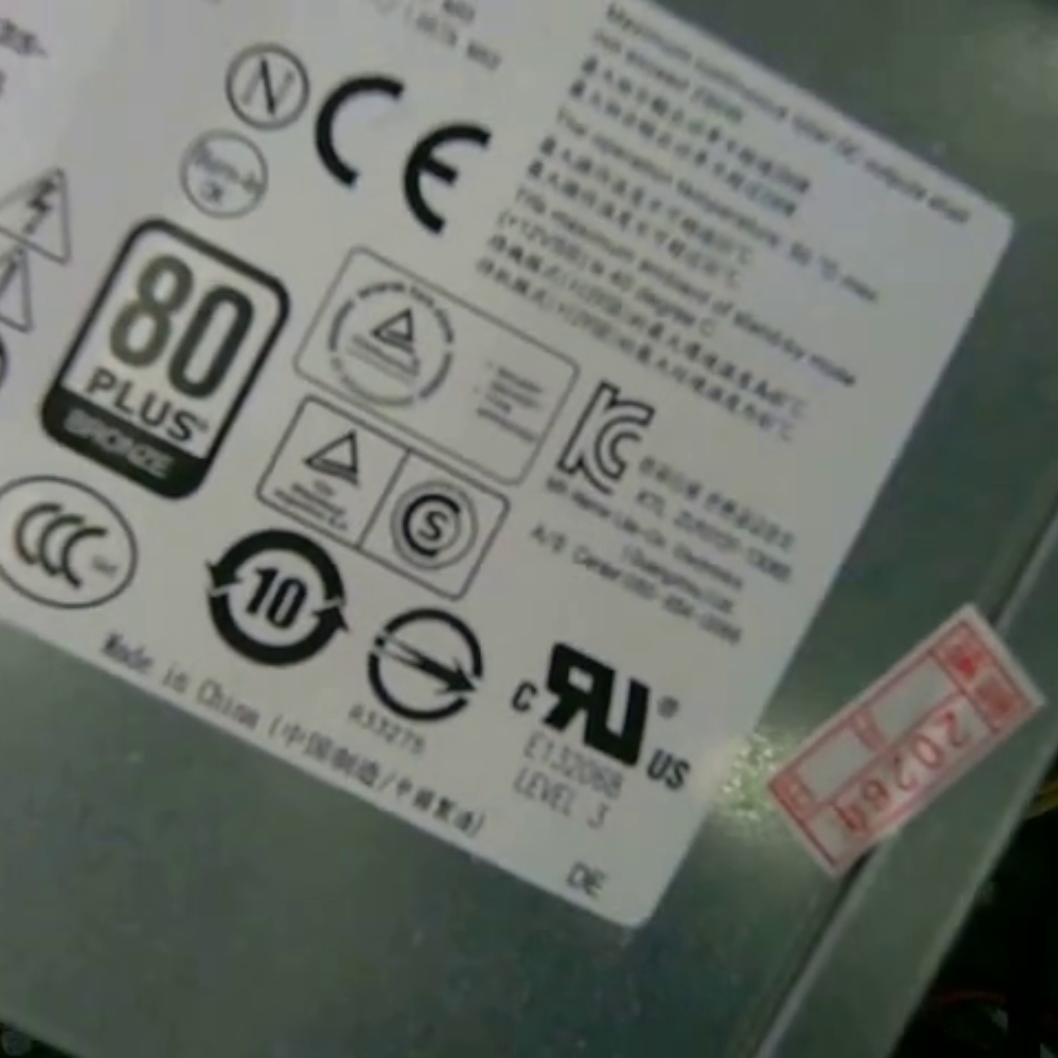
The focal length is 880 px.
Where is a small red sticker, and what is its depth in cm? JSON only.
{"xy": [900, 739], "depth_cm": 4.6}
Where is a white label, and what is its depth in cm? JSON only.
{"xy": [395, 397], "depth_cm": 4.4}
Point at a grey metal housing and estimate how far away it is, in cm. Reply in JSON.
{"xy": [109, 884], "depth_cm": 4.4}
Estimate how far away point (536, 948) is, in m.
0.05
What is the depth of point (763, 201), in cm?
4.4
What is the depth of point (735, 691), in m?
0.05
